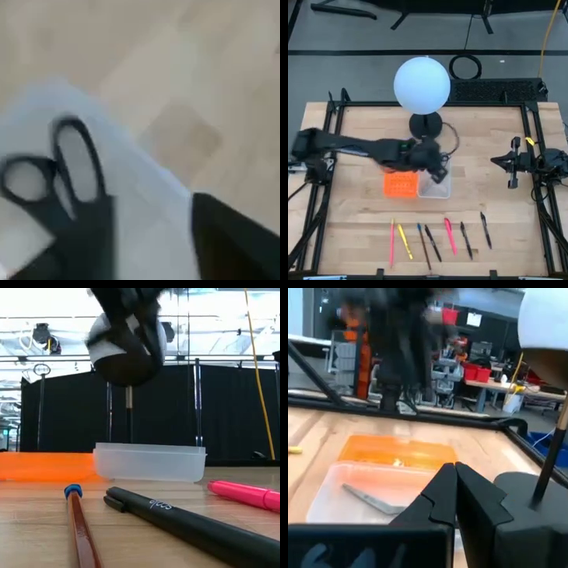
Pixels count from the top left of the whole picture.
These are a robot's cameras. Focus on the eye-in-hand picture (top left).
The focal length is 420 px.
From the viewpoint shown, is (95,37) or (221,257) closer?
(221,257)

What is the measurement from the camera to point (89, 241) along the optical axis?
0.08 metres

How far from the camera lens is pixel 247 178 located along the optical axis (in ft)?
1.04

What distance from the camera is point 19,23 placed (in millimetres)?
334

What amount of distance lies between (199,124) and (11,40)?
0.17 meters

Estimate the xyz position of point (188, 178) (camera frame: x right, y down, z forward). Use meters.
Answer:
(0.035, 0.028, 0.307)

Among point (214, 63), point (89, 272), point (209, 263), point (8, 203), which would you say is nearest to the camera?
point (89, 272)

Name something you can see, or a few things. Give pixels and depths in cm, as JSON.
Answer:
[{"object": "black-handled scissors", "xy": [64, 174], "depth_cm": 28.1}]

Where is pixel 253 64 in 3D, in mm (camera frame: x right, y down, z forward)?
(94, -63, 352)

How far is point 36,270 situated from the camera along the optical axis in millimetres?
66

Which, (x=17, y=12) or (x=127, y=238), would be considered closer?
(x=127, y=238)

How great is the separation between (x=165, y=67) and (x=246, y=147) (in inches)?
3.55

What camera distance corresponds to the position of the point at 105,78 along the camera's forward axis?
0.33 metres

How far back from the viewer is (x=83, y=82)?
32.2cm

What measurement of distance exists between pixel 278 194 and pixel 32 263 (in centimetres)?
27.6

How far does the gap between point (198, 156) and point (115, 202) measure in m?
0.07

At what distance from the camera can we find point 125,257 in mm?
279

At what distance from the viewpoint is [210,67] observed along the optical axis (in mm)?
345
